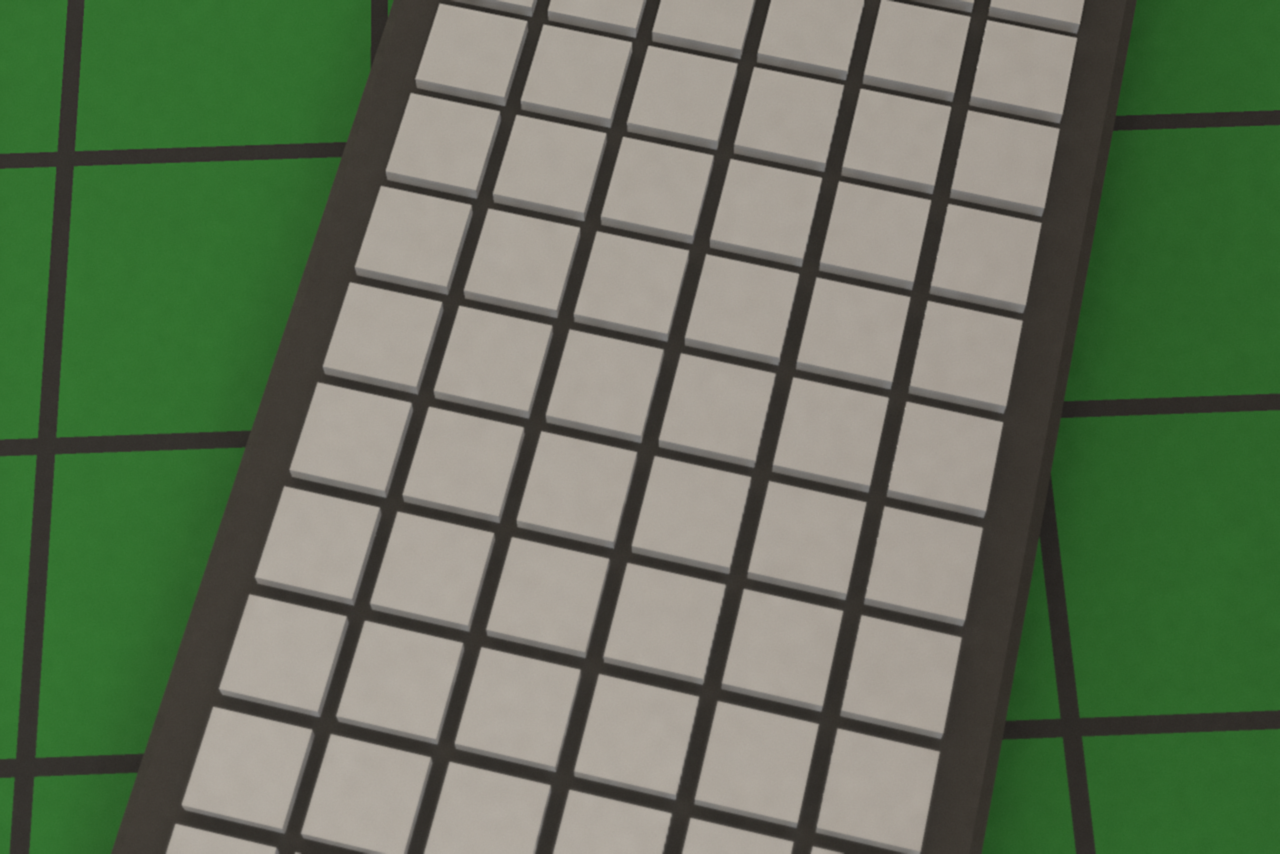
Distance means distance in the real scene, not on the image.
spatial distance pixel [1002, 670] to pixel [461, 400]	4 in.
spatial distance pixel [914, 253] to pixel [955, 852]	4 in.
spatial distance pixel [547, 568] to pixel [883, 10]	5 in.
pixel [914, 253] depth	16 in.
depth reading for pixel [955, 852]	14 in.
